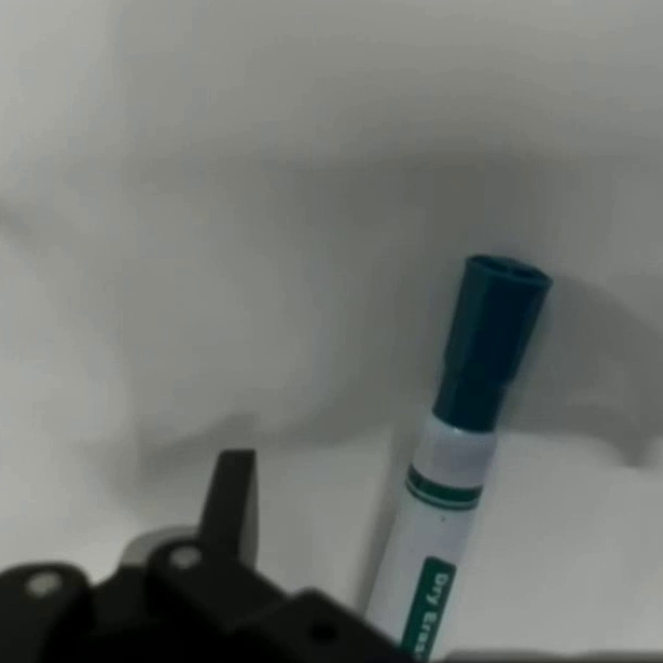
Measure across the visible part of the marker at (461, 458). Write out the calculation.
Actual size ≈ 1.7 cm
Edges: (416, 444), (489, 467)
Apparent size = √((489 - 416)² + (467 - 444)²) = 77 px
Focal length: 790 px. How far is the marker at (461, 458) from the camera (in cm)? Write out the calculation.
Depth = focal length · actual size / apparent size = 790 · 1.7 / 77 = 17.4 cm
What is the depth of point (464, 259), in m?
0.17
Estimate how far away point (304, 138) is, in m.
0.16
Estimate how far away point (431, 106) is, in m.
0.16
